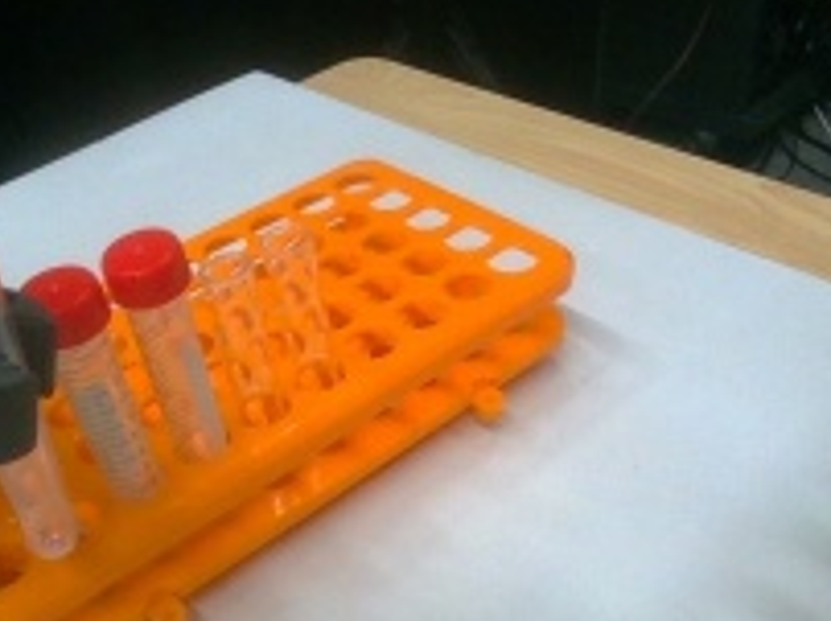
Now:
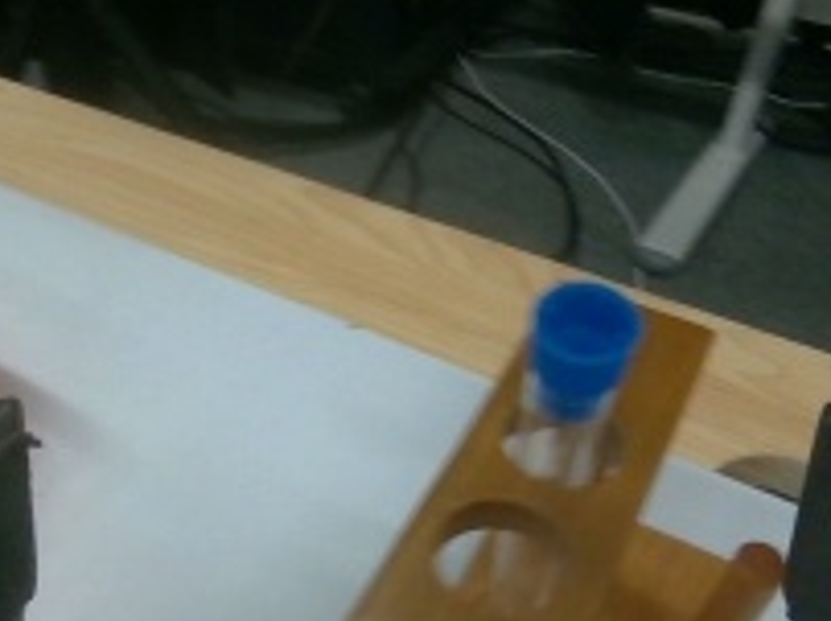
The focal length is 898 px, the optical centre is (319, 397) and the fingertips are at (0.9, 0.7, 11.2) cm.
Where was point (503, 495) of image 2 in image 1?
out of view
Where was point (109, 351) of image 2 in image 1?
[627, 289]
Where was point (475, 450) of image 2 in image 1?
out of view
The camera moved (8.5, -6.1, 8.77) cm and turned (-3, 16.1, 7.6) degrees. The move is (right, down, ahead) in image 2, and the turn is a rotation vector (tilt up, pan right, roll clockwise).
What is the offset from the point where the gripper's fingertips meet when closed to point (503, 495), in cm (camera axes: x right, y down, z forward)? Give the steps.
In image 1: out of view, so can't triangulate
Estimated depth: about 15.7 cm
Right of the camera = (x - centre x) * depth / focal length = (503 - 319) * 15.7 / 898 = 3.2 cm
Down from the camera = (y - centre y) * depth / focal length = (495 - 397) * 15.7 / 898 = 1.7 cm
Offset = (right, down, depth) - fingertips = (3.2, 1.7, 15.7) - (0.9, 0.7, 11.2) = (2.3, 1.0, 4.5) cm
Would the fingertips close on that exact spot? no
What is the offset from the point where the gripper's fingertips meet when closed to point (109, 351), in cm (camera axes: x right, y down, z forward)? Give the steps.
In image 1: (627, 289)
Lens distortion: small
Without the rotation = (627, 289) rotated by (3, -16.1, -7.6) degrees = (346, 226)
Parallax in x = 346 - 109 = 237 px
Pixels from centre = 346 - 319 = 27 px
Depth = (focal length * move right - pixels from centre * move ahead) / parallax = (898 * 8.5 - 27 * 8.77) / 237 = (7633 - 236.79) / 237 = 7396.21 / 237 = 31.2 cm
Right of the camera = (x - centre x) * depth / focal length = (109 - 319) * 31.2 / 898 = -7.3 cm
Down from the camera = (y - centre y) * depth / focal length = (351 - 397) * 31.2 / 898 = -1.6 cm
Offset = (right, down, depth) - fingertips = (-7.3, -1.6, 31.2) - (0.9, 0.7, 11.2) = (-8.2, -2.3, 20.0) cm
Would the fingertips close on that exact spot? no
